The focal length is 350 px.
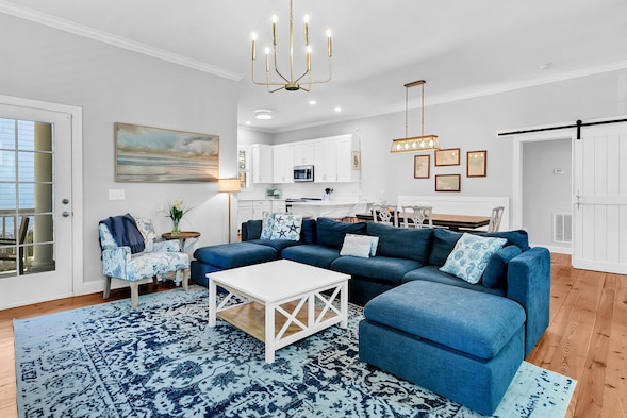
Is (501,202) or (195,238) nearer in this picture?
(195,238)

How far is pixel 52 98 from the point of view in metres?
3.51

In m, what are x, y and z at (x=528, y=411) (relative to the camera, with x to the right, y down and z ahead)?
(1.15, 1.08, 1.91)

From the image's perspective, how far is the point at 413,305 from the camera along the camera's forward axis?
217 cm

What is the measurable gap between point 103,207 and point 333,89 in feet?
12.8

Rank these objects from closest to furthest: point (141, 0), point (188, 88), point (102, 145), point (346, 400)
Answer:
point (346, 400) < point (141, 0) < point (102, 145) < point (188, 88)

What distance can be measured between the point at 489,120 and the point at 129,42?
18.0 feet

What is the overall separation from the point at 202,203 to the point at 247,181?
13.9 feet

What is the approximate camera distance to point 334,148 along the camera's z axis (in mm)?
7814

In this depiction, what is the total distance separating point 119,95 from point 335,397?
3980 mm

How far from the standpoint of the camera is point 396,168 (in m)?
7.12

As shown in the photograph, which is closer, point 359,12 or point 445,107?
point 359,12

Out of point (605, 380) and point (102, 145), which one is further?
point (102, 145)

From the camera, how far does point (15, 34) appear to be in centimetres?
327

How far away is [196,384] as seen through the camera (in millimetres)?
2069

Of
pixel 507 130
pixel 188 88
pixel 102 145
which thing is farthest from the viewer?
pixel 507 130

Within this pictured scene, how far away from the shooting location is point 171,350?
2496 mm

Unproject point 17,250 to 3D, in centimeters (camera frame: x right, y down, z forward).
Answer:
(-296, 41, 337)

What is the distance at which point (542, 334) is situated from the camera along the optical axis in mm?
2853

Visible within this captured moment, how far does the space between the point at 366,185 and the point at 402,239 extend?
4.01 metres

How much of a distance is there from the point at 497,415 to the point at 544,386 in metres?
0.51

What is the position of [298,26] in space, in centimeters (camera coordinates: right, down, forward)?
(-16, -194, 362)

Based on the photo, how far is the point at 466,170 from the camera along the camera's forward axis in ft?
20.4
